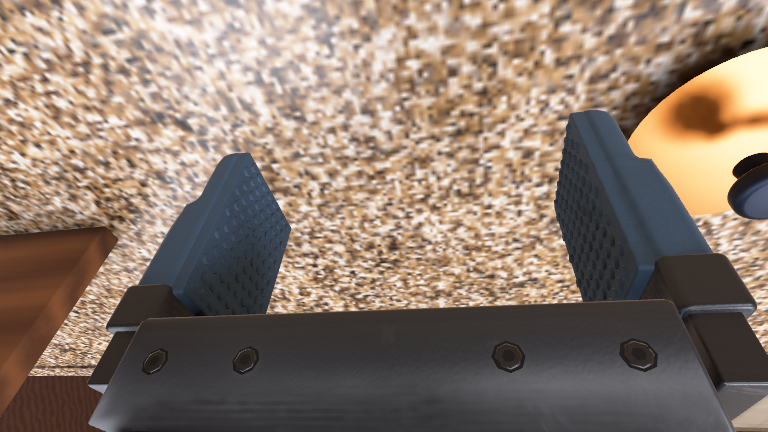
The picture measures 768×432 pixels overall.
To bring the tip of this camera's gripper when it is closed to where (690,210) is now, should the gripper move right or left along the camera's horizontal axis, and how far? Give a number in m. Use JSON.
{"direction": "right", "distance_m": 0.193}

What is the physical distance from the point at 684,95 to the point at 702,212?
0.100 metres

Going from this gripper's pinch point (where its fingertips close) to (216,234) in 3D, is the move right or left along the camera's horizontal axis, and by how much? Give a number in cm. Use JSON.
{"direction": "left", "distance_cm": 5.2}

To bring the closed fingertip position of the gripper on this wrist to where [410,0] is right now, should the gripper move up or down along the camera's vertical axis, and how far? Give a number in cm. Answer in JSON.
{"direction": "up", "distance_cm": 9.5}

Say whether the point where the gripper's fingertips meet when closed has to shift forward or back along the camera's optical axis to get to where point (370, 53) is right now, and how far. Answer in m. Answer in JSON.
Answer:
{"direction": "forward", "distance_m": 0.088}

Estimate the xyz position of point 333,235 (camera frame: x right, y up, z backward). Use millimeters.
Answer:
(-43, -17, -338)

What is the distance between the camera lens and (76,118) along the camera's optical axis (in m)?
0.265

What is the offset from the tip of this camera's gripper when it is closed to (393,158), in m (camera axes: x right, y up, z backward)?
(-0.001, 0.028, -0.141)

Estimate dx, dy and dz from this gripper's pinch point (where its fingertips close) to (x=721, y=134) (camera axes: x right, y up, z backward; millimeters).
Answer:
(176, 33, -85)

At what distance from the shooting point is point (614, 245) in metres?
0.084

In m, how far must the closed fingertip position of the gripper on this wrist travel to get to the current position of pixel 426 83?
0.119

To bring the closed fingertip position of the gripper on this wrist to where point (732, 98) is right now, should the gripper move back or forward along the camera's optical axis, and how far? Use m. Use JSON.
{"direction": "forward", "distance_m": 0.070}

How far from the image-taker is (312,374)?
0.064 metres

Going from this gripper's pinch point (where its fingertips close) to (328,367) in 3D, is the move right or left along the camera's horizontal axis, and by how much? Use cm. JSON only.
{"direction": "left", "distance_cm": 1.7}

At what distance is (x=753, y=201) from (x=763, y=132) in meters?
0.048

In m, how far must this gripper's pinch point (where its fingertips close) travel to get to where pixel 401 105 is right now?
0.124

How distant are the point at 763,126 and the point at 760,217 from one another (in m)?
0.050

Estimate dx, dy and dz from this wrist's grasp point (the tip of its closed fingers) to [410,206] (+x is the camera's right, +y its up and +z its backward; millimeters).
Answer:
(13, -5, -175)

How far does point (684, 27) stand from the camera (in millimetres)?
198

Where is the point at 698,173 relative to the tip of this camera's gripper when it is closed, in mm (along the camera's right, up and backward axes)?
(180, 13, -106)
